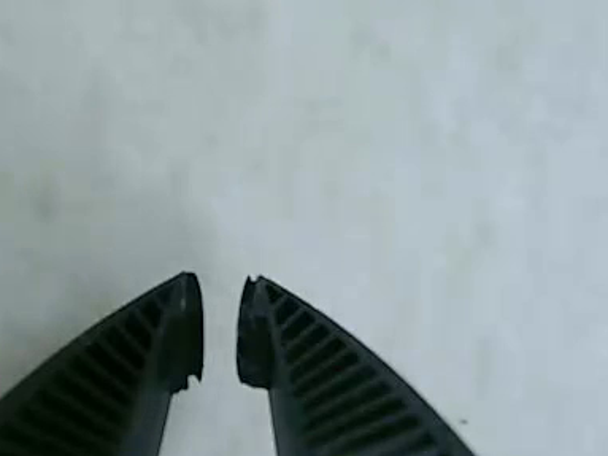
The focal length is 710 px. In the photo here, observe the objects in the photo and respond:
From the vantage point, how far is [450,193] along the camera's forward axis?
175 millimetres

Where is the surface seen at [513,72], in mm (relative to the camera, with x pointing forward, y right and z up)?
(179, 51, 38)

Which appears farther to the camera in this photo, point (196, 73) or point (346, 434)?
point (196, 73)

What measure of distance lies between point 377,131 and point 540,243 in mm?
51

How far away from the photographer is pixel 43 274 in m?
0.149

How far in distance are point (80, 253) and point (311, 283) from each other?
0.053 m

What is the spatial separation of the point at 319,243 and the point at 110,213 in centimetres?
4.8

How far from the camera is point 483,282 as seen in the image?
17.8 centimetres

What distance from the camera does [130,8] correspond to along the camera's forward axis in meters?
0.156

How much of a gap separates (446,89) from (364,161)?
0.090 feet

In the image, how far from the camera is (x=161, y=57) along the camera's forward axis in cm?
15.8

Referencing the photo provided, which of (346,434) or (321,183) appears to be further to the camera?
(321,183)

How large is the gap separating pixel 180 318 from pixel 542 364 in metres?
0.105

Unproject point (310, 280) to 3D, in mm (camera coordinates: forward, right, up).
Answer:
(165, 1, -12)

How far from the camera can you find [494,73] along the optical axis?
0.583ft

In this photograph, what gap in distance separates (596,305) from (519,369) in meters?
0.026

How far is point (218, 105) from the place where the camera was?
0.524 feet

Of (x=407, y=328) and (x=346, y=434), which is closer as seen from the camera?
(x=346, y=434)

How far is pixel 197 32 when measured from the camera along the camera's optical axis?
0.160 metres

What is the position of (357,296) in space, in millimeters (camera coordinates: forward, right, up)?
(168, 13, -16)

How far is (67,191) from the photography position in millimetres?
151
